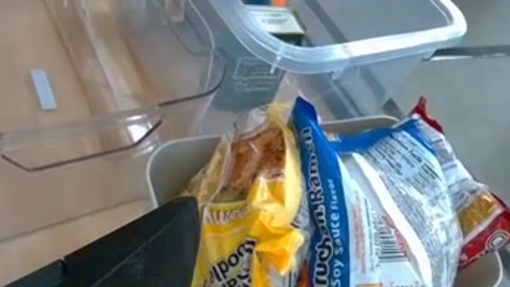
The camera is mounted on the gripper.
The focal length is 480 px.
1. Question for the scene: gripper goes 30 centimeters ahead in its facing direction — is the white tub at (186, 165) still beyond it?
no
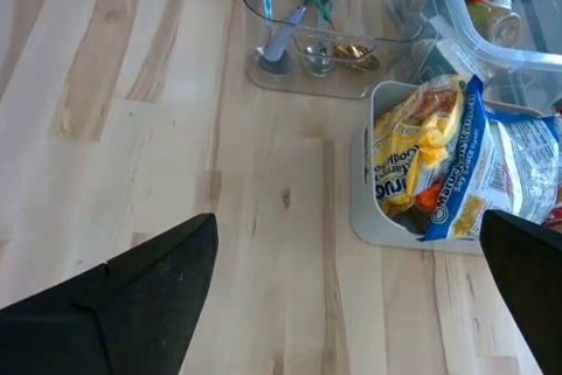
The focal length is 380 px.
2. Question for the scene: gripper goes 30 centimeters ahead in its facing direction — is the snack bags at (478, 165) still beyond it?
no
